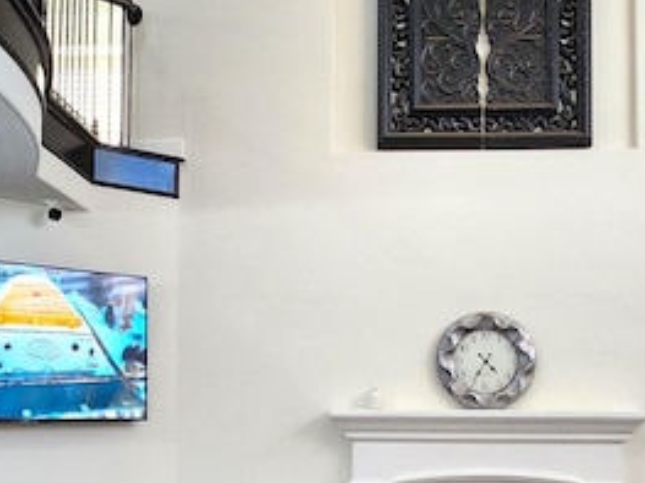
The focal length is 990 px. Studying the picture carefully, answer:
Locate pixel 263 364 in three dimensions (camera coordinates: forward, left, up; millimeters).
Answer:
(5839, 349, -736)

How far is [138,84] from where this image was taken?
6232 millimetres

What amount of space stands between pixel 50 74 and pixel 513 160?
2.75m

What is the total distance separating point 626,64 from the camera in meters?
6.14

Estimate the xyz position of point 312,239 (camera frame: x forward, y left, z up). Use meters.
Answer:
(5.99, 0.06, 0.00)

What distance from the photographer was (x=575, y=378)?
18.8 feet

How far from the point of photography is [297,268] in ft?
19.5

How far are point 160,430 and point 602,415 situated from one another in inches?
101

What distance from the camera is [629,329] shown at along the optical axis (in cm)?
575

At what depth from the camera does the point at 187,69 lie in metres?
6.24

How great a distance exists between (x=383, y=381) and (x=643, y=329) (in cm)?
156

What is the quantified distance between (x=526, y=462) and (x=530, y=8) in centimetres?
276

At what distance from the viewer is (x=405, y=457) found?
5.62 metres

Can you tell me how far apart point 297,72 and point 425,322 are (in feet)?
5.65

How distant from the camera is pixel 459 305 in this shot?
586 centimetres

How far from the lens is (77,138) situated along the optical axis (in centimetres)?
534

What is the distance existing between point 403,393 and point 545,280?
3.54 feet

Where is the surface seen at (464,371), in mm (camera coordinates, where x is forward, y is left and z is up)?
(5756, -841, -771)
